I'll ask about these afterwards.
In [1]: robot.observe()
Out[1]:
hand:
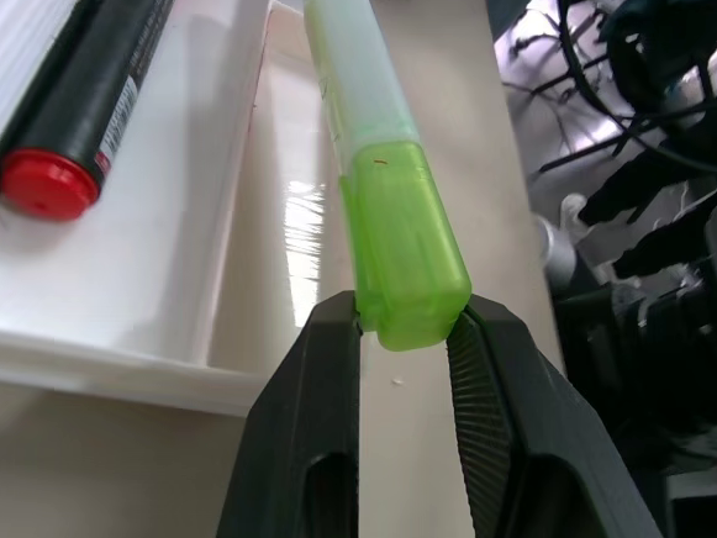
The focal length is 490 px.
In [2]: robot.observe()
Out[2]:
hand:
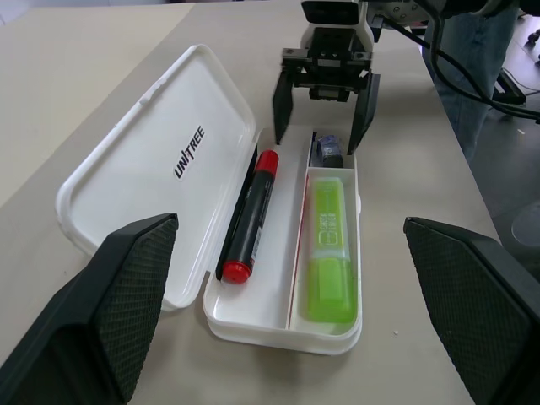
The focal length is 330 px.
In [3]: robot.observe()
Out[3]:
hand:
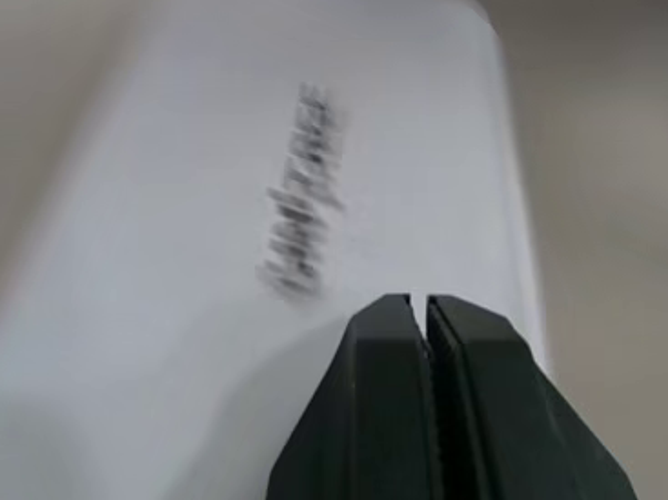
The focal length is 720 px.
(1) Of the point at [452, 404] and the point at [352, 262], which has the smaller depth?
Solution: point at [452, 404]
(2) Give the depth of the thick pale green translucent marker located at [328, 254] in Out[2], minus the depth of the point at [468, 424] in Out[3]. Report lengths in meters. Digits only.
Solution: 0.14
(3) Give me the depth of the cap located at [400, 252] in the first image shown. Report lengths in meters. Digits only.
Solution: 0.09
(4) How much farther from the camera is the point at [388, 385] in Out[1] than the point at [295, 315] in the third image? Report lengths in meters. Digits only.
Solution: 0.03
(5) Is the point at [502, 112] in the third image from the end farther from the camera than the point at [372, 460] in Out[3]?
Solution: Yes.
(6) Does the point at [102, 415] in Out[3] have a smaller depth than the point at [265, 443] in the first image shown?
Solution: No.
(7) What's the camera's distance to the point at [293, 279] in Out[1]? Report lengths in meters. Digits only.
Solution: 0.13
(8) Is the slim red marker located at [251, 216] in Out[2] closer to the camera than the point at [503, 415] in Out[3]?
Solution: No.
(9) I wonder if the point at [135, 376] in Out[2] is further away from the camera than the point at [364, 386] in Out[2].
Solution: No.
